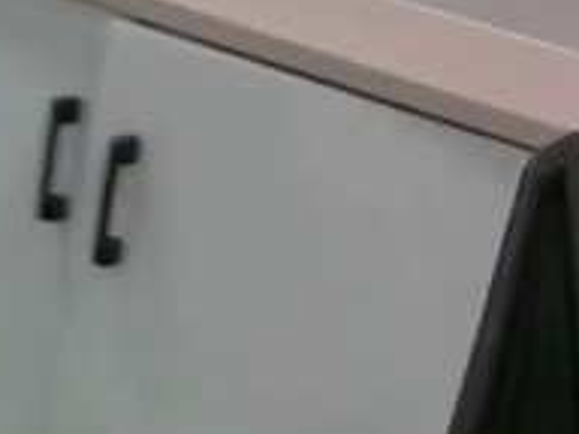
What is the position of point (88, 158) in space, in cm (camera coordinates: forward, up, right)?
(82.9, 4.7, -15.1)

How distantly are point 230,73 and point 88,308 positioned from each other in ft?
0.815

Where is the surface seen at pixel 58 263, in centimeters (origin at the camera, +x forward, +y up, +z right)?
(87.5, -3.7, -18.2)

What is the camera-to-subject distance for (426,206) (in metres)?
0.649

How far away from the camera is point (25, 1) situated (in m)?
0.831

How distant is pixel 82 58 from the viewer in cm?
81.1

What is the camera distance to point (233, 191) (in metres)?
0.736

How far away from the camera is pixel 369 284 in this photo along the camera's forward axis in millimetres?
684

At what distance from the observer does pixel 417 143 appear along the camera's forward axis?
25.85 inches

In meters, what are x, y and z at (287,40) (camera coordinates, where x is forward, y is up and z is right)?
(0.705, 0.124, 0.001)

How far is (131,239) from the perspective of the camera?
2.654 feet

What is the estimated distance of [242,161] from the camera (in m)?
0.723

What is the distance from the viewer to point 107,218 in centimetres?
81.1

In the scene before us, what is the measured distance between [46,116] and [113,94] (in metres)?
0.076

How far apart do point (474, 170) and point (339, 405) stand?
0.664 feet

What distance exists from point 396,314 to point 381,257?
41 millimetres
